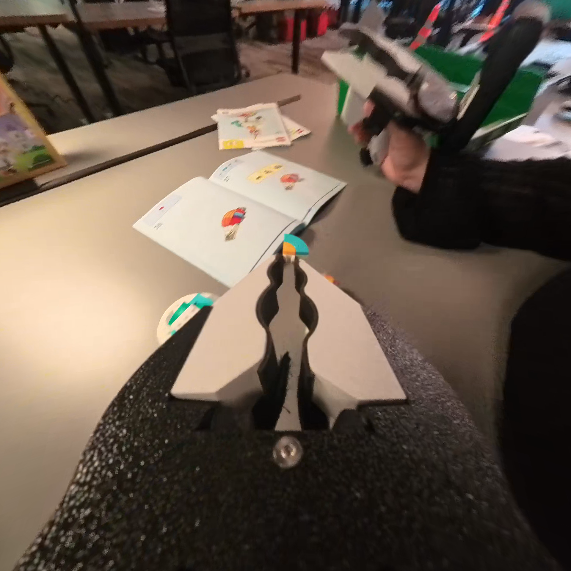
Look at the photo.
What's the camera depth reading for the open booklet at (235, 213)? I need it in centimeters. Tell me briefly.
29.1 centimeters, roughly.
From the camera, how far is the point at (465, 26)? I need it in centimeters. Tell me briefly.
About 193.6 centimeters from the camera.
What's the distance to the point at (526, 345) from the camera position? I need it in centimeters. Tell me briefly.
It's about 20.7 centimeters away.
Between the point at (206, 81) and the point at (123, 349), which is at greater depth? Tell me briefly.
Farther: the point at (206, 81)
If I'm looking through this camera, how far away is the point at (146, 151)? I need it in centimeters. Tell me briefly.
Roughly 40.6 centimeters.
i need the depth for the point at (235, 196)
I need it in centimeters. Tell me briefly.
31.5 centimeters, roughly.
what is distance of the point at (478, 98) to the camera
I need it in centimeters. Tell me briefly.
Looks like 24.4 centimeters.
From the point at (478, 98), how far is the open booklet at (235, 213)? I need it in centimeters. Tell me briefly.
Roughly 28.2 centimeters in a straight line.
